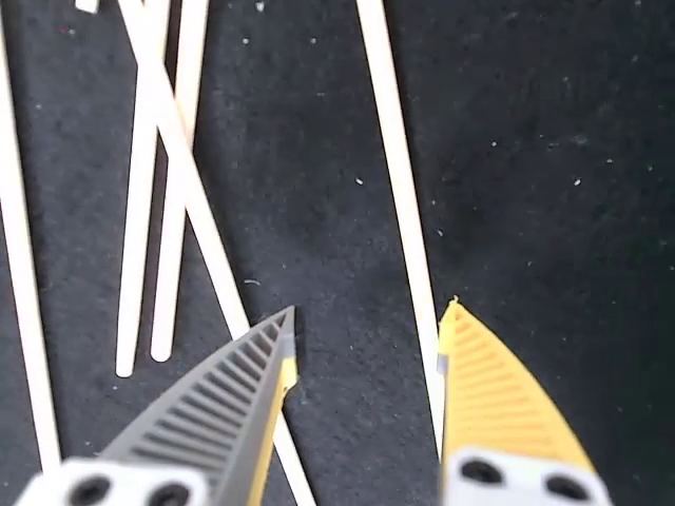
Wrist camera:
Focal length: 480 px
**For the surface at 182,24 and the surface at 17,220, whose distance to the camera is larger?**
the surface at 17,220

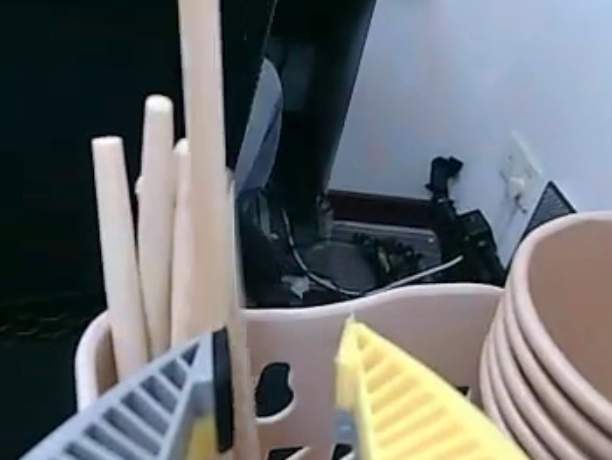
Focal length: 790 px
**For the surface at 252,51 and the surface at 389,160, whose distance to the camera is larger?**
the surface at 389,160

